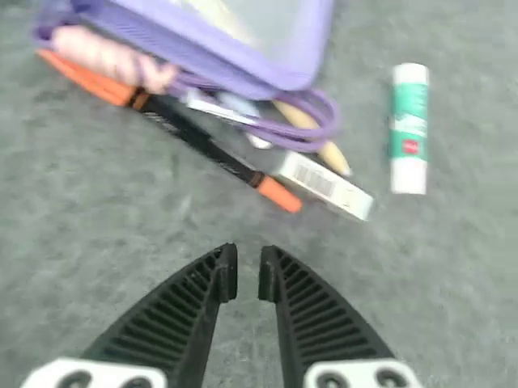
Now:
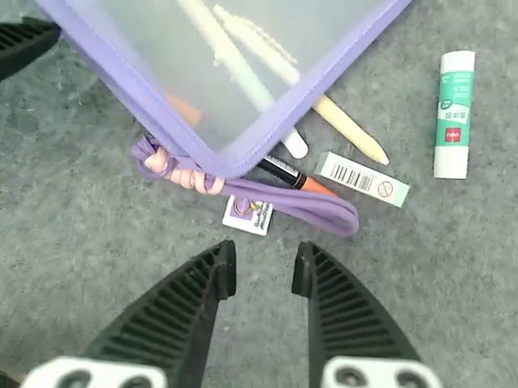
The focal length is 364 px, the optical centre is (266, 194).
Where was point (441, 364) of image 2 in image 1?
out of view
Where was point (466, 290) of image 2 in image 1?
[421, 323]
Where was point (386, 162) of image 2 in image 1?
[347, 170]
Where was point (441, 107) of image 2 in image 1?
[397, 119]
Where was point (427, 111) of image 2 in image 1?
[382, 125]
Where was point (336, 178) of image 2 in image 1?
[296, 179]
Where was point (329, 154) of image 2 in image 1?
[289, 152]
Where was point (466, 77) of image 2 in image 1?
[421, 89]
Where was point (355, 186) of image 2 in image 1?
[317, 190]
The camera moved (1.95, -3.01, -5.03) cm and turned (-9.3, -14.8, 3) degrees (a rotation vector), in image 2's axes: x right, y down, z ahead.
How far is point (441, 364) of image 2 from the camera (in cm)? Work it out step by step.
In image 1: out of view, so can't triangulate
Depth by eye ~ 26.8 cm
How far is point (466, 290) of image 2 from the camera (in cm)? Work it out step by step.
In image 1: (421, 323)
Lens distortion: small
Corrected for the turn = (421, 323) rotated by (9.3, 14.8, -3) degrees = (544, 263)
Parallax in x = 544 - 466 = 78 px
Pixels from centre = 544 - 266 = 278 px
Depth = (focal length * move right - pixels from centre * move ahead) / parallax = (364 * 1.95 - 278 * (-5.03)) / 78 = (709.8 - (-1398.34)) / 78 = 2108.14 / 78 = 27.0 cm
